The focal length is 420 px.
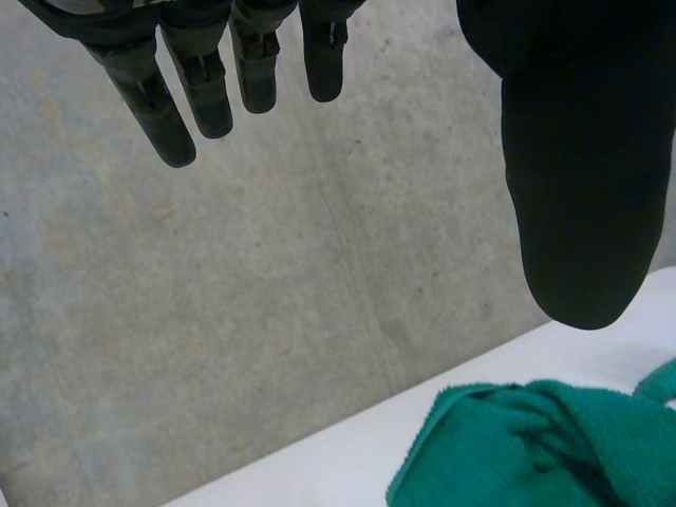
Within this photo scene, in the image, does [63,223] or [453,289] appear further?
[453,289]

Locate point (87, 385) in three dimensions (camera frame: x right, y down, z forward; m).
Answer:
(-0.360, 0.183, 0.588)

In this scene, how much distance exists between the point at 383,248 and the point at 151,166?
0.385 metres

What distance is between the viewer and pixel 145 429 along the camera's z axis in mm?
607

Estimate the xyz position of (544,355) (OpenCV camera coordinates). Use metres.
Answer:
(0.341, 0.164, 0.684)

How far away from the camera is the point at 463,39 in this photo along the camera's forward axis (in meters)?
0.747

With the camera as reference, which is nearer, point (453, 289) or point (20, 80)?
point (20, 80)

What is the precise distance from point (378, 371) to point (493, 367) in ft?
0.633

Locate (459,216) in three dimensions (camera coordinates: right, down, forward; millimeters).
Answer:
(216, -73, 741)

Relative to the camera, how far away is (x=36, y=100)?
22.54 inches

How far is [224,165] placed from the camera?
2.092ft

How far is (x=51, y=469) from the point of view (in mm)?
576

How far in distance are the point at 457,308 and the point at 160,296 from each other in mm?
495

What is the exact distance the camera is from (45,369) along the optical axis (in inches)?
22.64

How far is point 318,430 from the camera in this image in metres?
0.669

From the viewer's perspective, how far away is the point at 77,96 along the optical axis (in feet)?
1.922

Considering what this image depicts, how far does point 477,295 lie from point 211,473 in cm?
53.1

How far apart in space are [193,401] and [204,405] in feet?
0.054

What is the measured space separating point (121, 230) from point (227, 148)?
19.7cm

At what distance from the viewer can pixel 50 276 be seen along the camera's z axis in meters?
0.576
